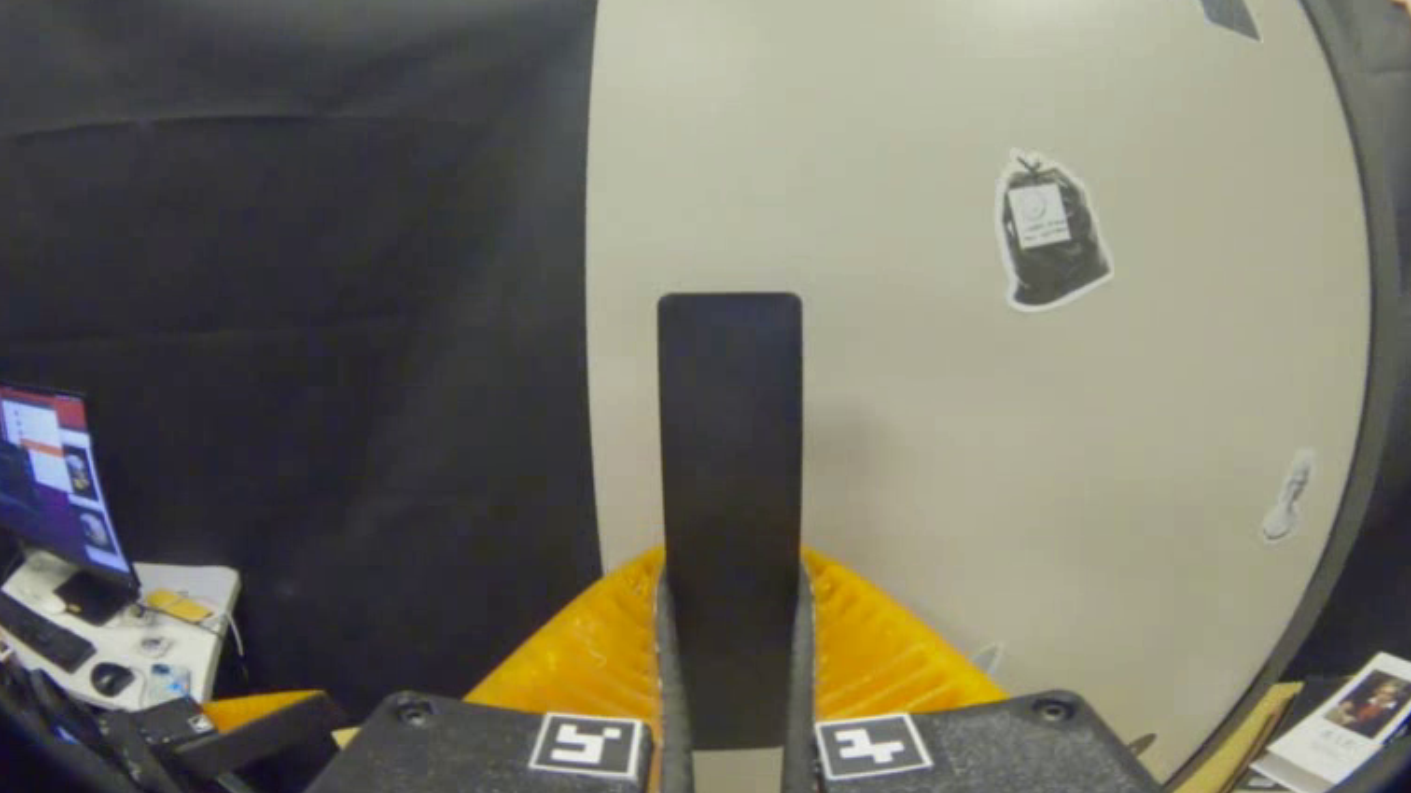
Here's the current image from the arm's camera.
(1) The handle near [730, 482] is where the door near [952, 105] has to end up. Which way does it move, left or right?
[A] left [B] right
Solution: A
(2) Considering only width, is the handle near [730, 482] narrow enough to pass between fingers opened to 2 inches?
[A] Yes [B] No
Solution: A
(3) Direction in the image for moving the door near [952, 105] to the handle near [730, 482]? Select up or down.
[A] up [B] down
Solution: B
